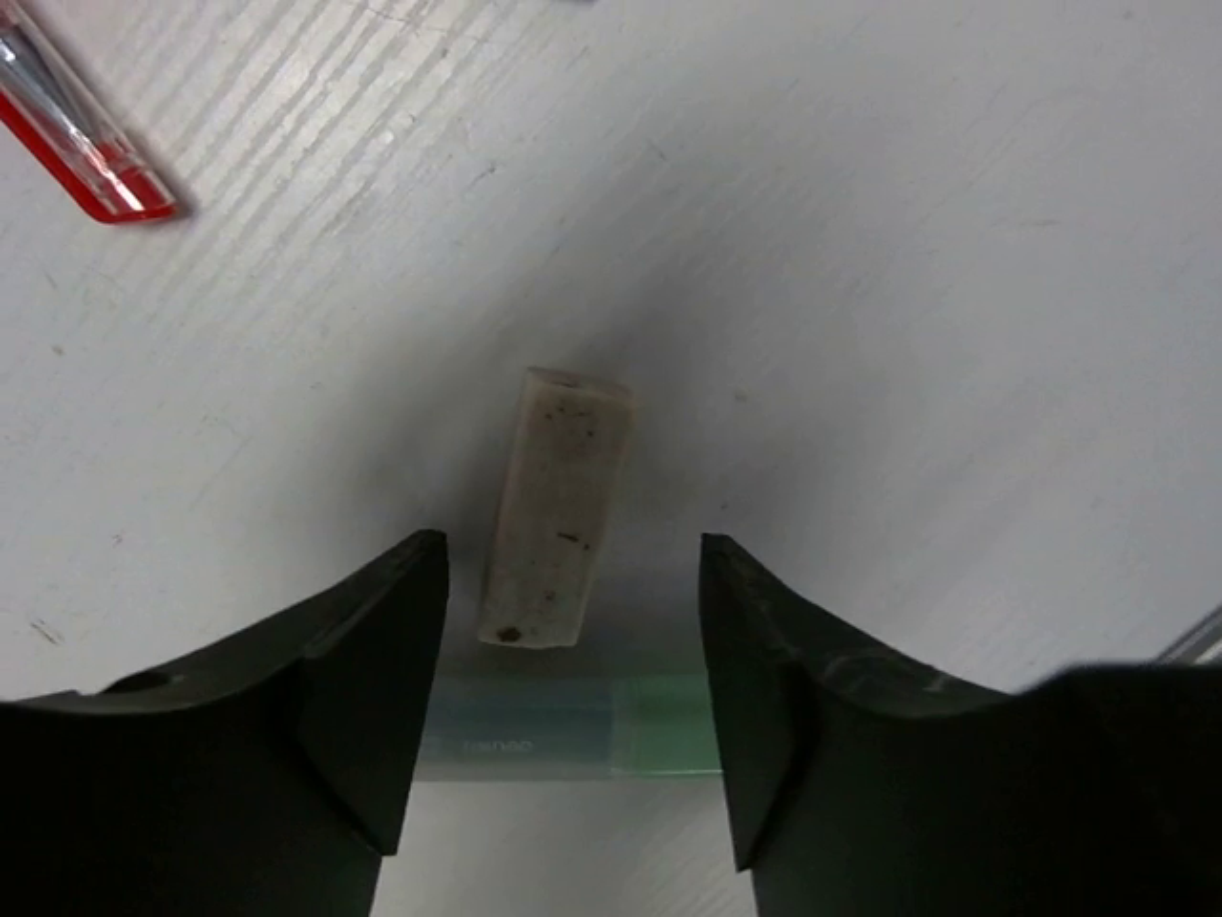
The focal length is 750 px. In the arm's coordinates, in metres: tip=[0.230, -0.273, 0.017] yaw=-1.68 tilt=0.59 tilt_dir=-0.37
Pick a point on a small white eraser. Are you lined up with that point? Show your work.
Small white eraser: at (554, 501)
Going straight down, the gripper lands at: (569, 550)
Gap right in the image ≈ -0.003 m
Gap up in the image ≈ 0.013 m
Image right, in the arm's axes = (cos(yaw), sin(yaw)) = (cos(-1.68), sin(-1.68)) = (-0.109, -0.994)
Image up, in the arm's axes = (-sin(yaw), cos(yaw)) = (0.994, -0.109)
Move = gap right · image right + gap up · image up = -0.003 · (-0.109, -0.994) + 0.013 · (0.994, -0.109) = (0.013, 0.002) m
New position = tip + move = (0.230, -0.273) + (0.013, 0.002) = (0.243, -0.271) m
Distance to move = √(0.013² + 0.002²) = 0.013 m
Lined up (within 0.02 m)? 0.013 < 0.02, so yes
